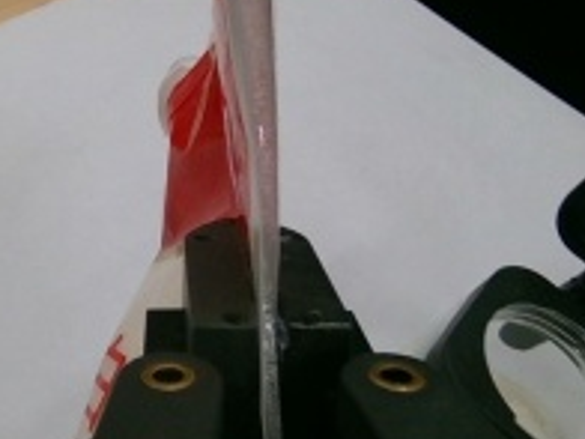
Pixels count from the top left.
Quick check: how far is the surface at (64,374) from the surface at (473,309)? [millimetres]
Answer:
158
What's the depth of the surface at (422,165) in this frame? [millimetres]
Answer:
412
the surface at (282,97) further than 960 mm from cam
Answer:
no
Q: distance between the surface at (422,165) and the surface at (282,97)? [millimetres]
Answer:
94
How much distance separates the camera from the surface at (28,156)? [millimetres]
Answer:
306
